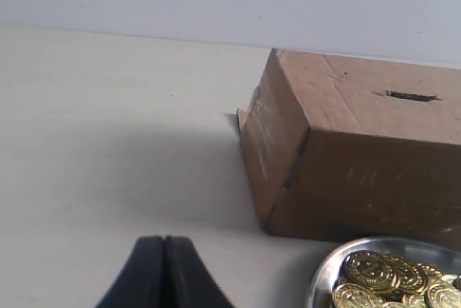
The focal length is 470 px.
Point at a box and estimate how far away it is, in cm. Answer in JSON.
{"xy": [356, 143], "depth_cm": 32.1}
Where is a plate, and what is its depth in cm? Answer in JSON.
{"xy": [452, 261], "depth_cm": 37.0}
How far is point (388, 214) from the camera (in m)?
0.36
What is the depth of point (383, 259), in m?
0.36
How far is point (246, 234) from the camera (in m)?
0.37
